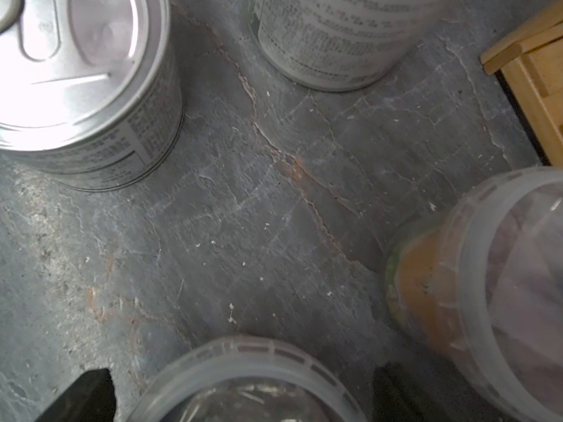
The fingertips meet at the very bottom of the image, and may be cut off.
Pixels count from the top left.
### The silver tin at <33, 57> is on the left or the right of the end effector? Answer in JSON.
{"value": "left"}

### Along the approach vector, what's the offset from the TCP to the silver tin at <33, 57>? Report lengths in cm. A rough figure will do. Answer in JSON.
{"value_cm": 4}

